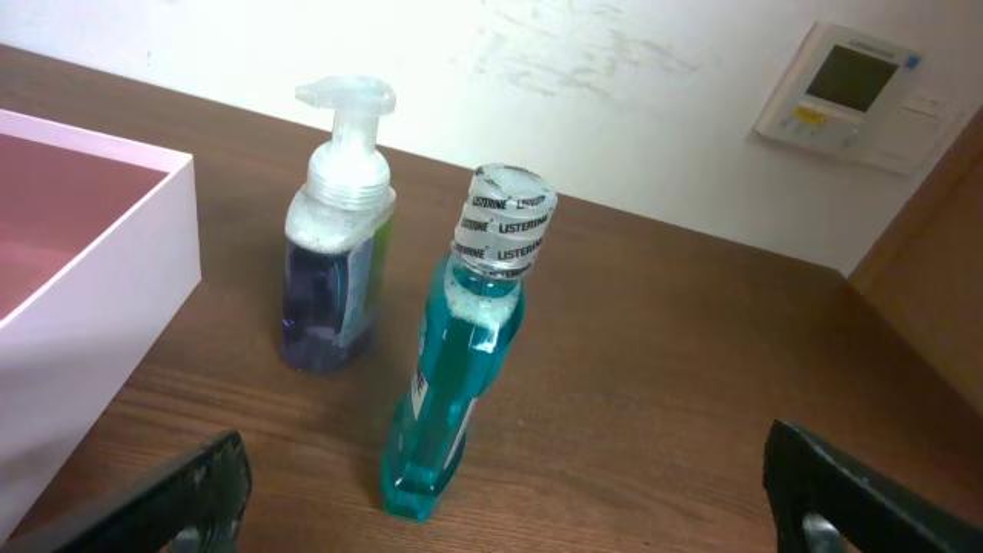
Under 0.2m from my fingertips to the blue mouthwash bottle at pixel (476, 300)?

yes

